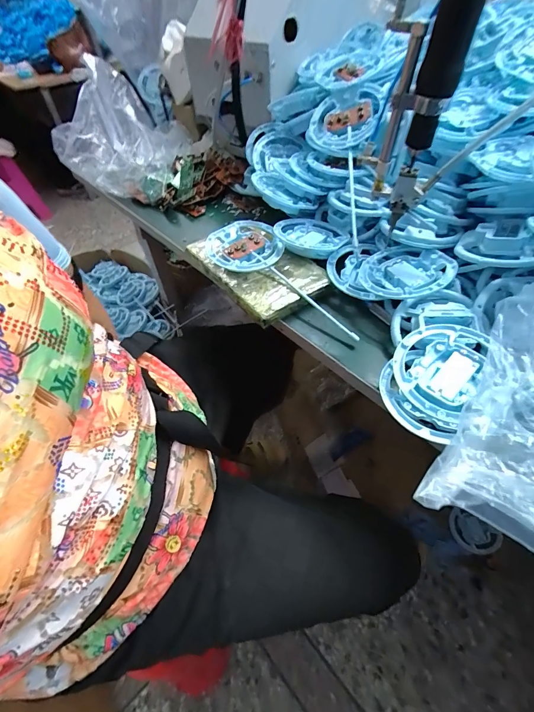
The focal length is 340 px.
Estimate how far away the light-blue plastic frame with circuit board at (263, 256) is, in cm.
43.8
